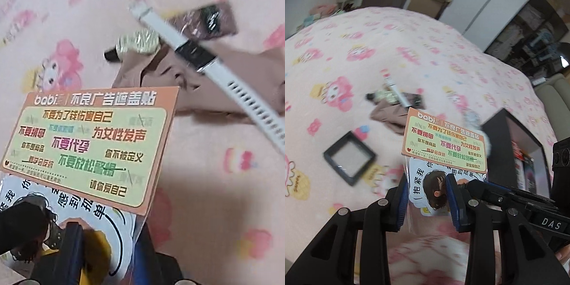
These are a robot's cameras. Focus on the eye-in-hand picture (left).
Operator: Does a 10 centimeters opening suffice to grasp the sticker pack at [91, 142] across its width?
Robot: yes
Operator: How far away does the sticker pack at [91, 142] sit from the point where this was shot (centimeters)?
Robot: roughly 13.4 centimeters
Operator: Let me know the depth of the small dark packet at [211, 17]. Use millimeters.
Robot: roughly 252 millimeters
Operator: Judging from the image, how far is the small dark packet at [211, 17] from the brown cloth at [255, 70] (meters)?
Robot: roughly 0.083 meters
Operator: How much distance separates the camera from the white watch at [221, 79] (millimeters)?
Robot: roughly 216 millimeters
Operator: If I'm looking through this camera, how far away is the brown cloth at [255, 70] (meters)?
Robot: roughly 0.204 meters
